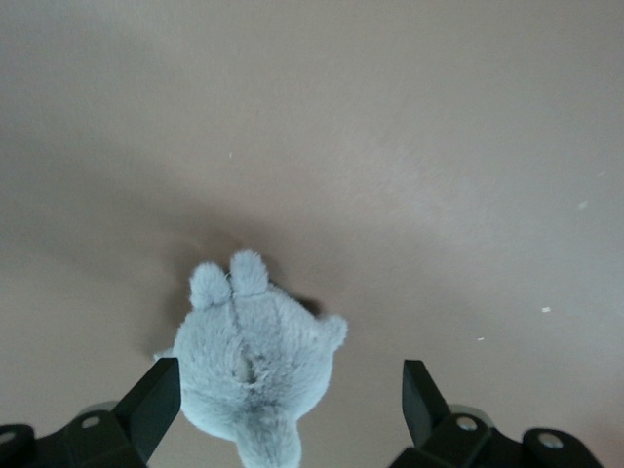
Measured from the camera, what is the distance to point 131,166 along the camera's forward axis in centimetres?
21.2

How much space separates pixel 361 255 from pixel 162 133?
0.142m

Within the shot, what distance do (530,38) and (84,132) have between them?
26.8 cm

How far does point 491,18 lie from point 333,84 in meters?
0.103

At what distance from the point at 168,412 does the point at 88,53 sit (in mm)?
180

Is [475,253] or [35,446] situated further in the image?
[475,253]

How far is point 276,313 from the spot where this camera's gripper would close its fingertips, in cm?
4.3

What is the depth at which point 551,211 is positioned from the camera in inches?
10.61

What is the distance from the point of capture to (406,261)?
0.260 metres

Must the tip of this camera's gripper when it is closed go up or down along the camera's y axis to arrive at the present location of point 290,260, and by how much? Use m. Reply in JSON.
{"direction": "up", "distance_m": 0.048}

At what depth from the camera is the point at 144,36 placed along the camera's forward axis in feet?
0.640

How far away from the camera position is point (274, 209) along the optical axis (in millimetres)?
233

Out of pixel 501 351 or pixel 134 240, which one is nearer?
pixel 134 240

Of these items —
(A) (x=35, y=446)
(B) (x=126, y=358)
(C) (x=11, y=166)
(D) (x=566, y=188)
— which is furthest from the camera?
(D) (x=566, y=188)

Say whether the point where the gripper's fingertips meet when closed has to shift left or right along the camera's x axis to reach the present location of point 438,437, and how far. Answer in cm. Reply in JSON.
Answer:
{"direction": "right", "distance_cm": 4.3}

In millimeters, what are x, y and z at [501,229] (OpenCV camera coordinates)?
(132, -6, 267)

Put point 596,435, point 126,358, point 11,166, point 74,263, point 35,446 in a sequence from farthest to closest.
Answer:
point 596,435 → point 126,358 → point 74,263 → point 11,166 → point 35,446

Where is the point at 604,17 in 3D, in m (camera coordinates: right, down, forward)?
(0.181, -0.138, 0.235)

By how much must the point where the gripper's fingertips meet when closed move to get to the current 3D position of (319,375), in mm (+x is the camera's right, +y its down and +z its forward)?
(13, 11, 37)

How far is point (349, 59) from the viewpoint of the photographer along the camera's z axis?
21.6cm

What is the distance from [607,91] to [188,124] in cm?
27.1

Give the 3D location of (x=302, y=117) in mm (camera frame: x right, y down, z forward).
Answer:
(-7, -71, 221)

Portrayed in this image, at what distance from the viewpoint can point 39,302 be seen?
0.737 ft

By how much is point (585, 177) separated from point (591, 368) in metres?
0.172

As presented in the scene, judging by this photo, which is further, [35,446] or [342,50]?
[342,50]

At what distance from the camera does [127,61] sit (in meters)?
0.197

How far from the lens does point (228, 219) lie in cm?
23.0
